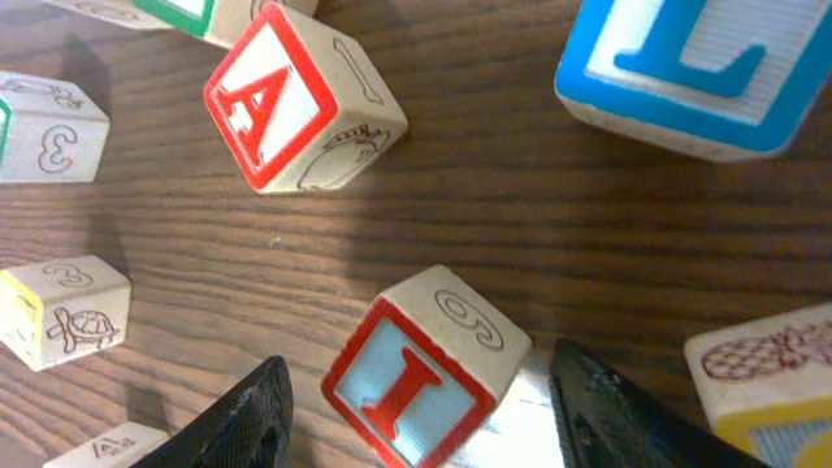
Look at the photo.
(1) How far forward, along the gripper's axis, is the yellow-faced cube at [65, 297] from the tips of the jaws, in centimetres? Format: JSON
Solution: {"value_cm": 5.4}
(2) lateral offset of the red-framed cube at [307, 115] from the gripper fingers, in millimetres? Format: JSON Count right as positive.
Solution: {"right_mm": -21}
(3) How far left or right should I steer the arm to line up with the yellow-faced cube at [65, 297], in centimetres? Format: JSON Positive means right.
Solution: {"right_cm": -12.4}
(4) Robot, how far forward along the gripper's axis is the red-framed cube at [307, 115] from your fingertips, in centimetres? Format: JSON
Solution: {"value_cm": 1.4}
